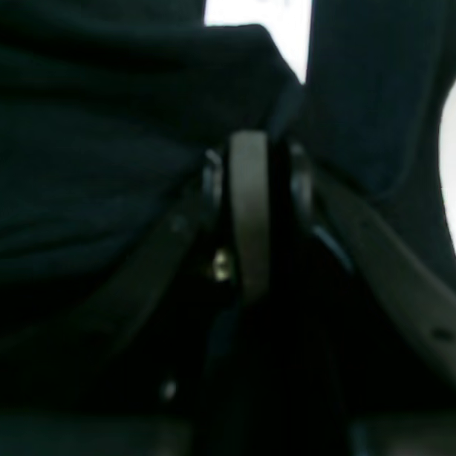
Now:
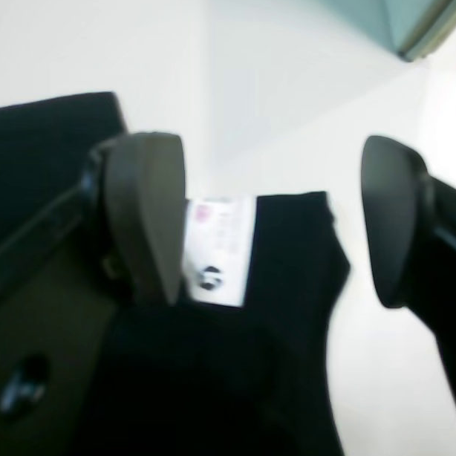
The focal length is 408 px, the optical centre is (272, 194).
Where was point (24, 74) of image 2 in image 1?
out of view
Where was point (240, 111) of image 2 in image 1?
out of view
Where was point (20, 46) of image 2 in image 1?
out of view
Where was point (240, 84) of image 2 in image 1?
out of view
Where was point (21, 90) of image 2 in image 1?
out of view
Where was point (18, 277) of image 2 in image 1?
on the gripper
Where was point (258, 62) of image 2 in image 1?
out of view
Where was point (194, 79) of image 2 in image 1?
out of view
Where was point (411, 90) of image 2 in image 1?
out of view
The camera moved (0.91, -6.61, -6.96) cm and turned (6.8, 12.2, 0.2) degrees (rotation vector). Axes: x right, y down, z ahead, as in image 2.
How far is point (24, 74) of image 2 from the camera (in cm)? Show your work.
Same point in image 1: out of view, so can't triangulate
Estimated depth ≈ 21.0 cm
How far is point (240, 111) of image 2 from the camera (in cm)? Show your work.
Same point in image 1: out of view, so can't triangulate
Estimated depth ≈ 23.3 cm
